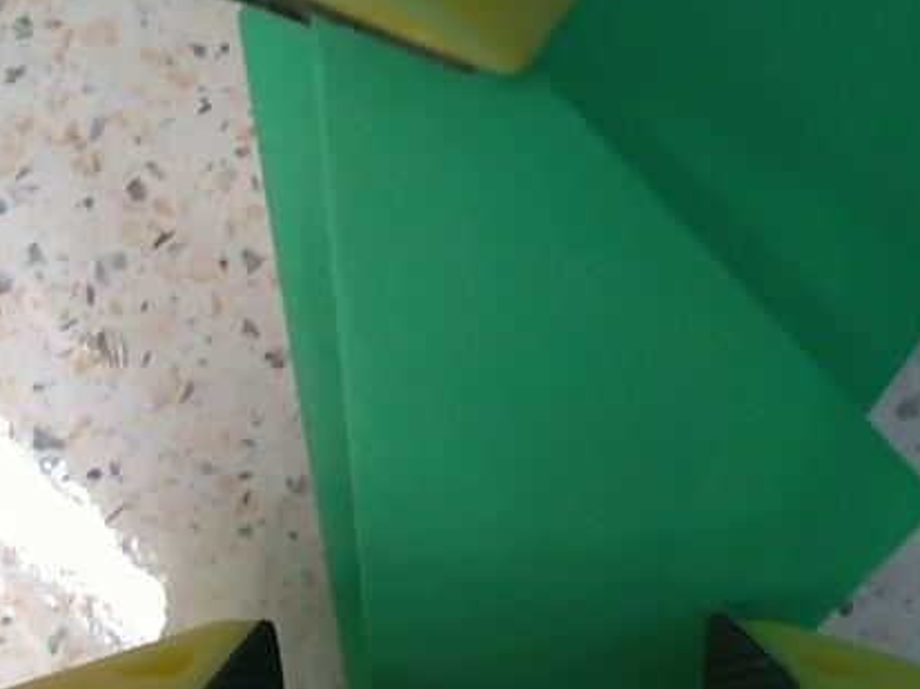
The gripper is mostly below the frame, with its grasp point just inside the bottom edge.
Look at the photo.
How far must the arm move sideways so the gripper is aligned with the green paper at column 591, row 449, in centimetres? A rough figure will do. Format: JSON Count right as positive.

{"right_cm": 1}

